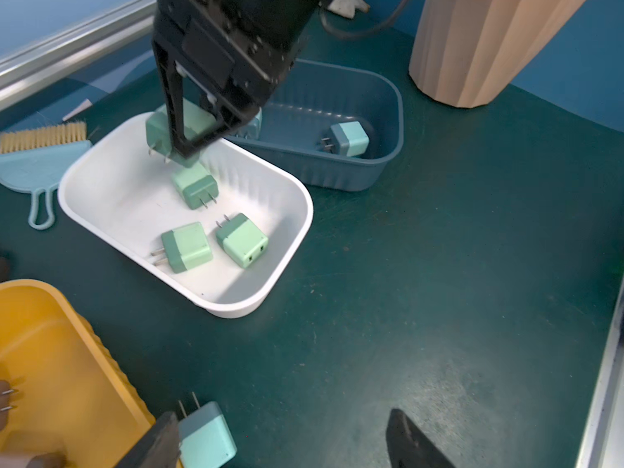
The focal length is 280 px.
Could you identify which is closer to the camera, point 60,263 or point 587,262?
point 60,263

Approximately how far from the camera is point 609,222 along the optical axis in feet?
1.374

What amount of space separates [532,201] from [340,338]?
33.0 cm

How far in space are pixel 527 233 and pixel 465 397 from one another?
22.4cm

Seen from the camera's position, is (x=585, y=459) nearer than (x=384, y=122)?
Yes

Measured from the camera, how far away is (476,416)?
275 mm

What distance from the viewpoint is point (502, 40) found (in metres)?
0.401

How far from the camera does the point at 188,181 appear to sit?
0.312 m

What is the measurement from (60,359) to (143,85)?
376 mm

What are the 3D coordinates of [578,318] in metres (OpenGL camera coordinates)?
(0.300, -0.091, -0.342)

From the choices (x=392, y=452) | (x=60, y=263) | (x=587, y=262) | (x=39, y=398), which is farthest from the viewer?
(x=587, y=262)

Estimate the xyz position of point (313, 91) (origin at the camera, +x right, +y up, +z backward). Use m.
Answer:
(-0.001, 0.194, -0.425)

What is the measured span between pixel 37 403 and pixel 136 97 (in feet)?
1.264

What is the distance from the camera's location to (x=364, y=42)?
0.545 meters

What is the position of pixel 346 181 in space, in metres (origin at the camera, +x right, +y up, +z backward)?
(0.041, 0.059, -0.359)

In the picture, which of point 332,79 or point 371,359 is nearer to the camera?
point 371,359

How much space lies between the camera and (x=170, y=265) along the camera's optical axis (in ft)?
0.942

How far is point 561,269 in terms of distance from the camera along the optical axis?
1.215ft

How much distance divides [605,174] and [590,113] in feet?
0.430

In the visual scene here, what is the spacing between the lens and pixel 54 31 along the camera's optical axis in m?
0.335

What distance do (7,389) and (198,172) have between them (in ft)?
0.855

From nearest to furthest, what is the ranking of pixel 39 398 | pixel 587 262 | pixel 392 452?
1. pixel 392 452
2. pixel 39 398
3. pixel 587 262

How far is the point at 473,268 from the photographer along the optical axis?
0.351 meters
